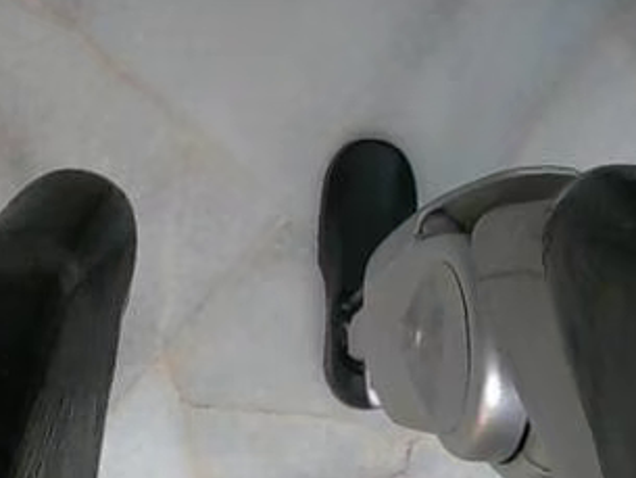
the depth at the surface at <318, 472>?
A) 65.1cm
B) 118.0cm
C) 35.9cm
A)
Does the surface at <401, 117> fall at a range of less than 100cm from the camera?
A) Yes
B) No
A)
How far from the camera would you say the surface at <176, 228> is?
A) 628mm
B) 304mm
A)
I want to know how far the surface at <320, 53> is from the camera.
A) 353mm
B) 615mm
B)
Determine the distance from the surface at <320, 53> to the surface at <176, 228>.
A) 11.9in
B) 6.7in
B)
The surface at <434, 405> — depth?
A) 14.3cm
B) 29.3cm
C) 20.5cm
B)
